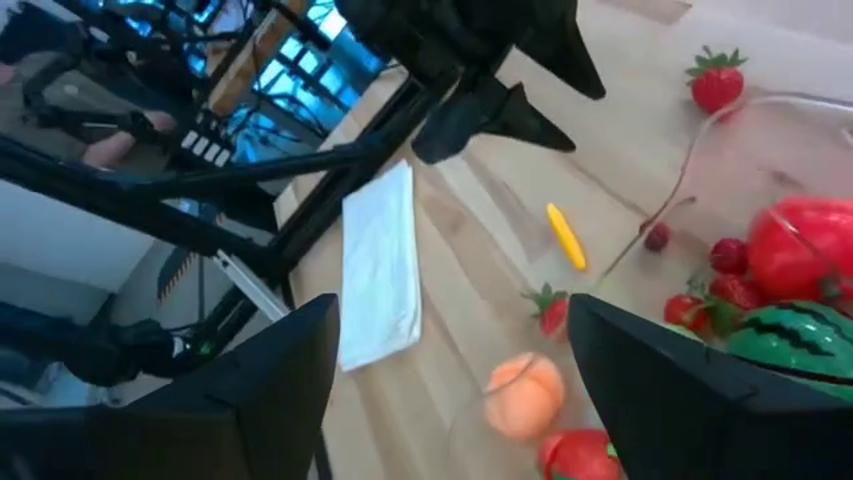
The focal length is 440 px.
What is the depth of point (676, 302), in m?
0.266
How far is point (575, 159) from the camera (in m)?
0.388
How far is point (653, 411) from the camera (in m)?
0.075
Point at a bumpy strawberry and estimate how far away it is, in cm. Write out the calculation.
Position in the image: (552, 299)
Opposite edges: (543, 289), (560, 325)
Size in the image = √((560 − 543)² + (325 − 289)²) = 40 px
True size ≈ 3.0 cm
Distance = focal length × true size / size in the image = 440 × 3.0 / 40 = 33.0 cm
